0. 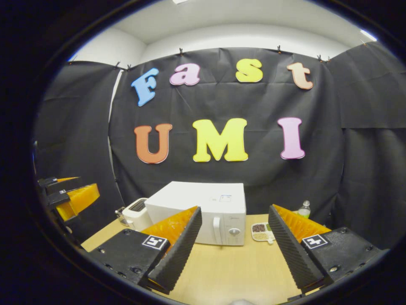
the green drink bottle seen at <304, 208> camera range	16.3 inches.
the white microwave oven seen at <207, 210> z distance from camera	17.4 inches.
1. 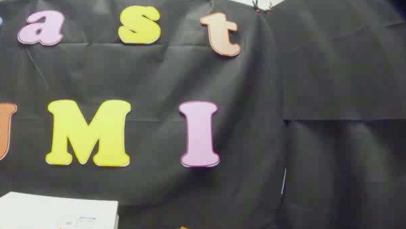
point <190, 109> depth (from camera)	36.9 inches.
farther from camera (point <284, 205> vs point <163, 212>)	Point <284, 205>.
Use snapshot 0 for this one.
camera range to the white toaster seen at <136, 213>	20.2 inches.
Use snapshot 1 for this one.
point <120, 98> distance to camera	33.8 inches.
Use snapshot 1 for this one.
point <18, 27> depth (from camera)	28.3 inches.
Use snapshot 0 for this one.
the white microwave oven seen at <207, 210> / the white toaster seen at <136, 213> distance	13.8 inches.
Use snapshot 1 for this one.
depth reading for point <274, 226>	38.9 inches.
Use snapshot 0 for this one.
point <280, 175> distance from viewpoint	30.5 inches.
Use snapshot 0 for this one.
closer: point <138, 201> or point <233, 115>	Point <138, 201>.
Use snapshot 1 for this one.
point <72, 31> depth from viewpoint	32.4 inches.
